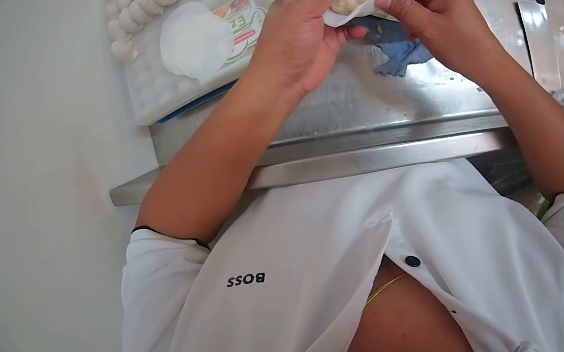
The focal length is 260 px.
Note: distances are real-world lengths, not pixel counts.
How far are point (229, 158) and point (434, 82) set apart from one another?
0.34 metres

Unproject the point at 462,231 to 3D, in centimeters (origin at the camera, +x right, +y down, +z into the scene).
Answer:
(13.4, 4.5, 15.8)

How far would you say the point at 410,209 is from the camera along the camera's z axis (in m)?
0.19

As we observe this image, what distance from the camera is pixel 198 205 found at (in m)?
0.24

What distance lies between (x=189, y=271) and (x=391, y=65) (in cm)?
38.9

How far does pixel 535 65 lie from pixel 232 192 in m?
0.56

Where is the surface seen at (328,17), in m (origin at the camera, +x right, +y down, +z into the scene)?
(0.037, -0.141, 0.197)

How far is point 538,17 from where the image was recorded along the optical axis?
235 millimetres

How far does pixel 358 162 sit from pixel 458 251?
0.15 m

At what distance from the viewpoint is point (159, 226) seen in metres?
0.25

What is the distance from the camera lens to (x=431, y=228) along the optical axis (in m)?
0.17

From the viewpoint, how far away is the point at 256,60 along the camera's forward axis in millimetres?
201

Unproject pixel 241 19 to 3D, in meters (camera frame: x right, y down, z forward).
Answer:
(-0.063, -0.214, 0.310)

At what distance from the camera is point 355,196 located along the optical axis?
22.7cm

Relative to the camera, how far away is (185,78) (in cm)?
35.6

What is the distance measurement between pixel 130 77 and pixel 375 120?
1.413 feet

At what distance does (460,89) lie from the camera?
13.45 inches
